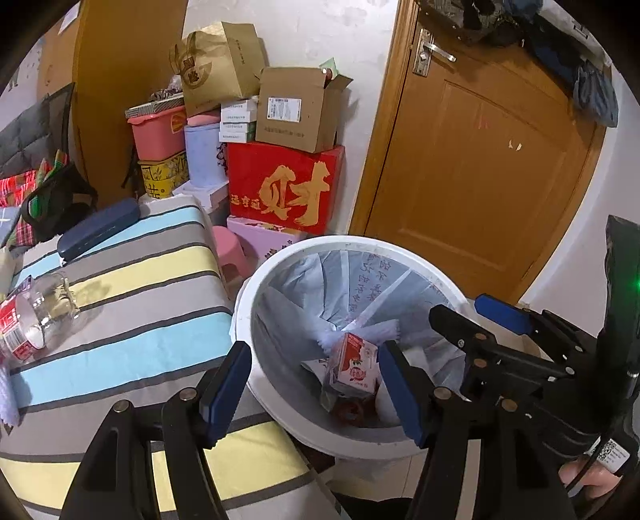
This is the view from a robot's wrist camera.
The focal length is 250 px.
> Let me know the depth of the spot at pixel [435, 364]. (Unit: millimetres)
251 mm
> Determine whether the spot at pixel [241, 468] or the spot at pixel [445, 229] is closer to the camera.
the spot at pixel [241, 468]
> Estimate the camera's range to the spot at pixel [350, 176]. (Unit: millimetres)
856 mm
